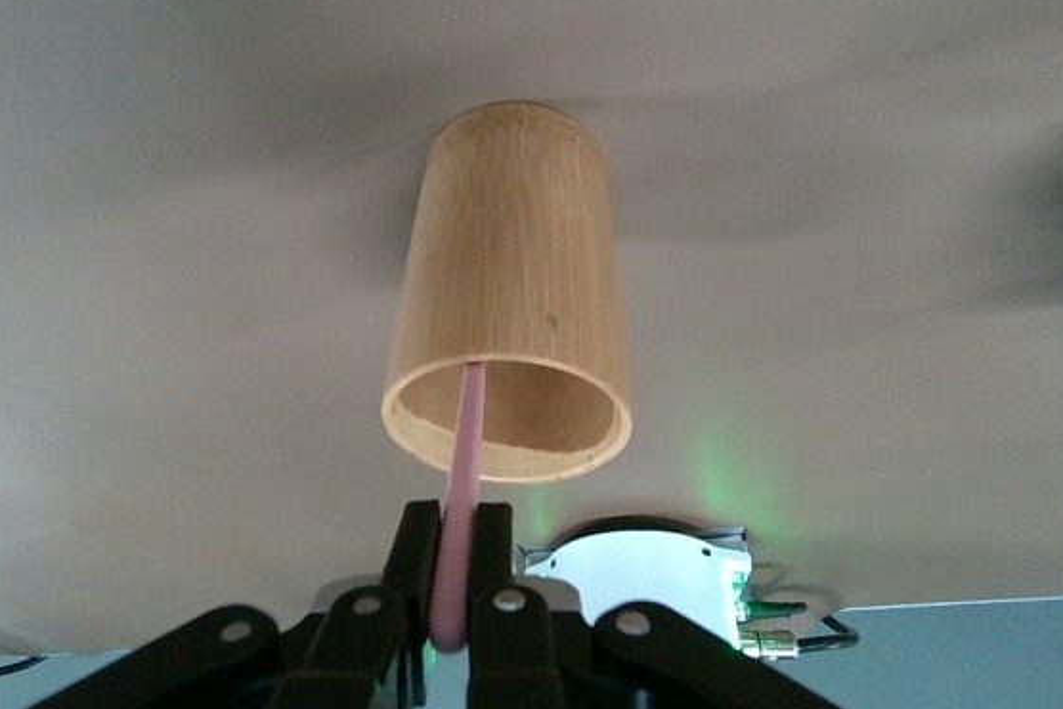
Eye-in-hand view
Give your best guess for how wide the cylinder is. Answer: 7.5 cm
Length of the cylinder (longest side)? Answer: 14.8 cm
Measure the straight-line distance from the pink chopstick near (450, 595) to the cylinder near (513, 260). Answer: 12.9 cm
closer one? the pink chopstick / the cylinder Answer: the pink chopstick
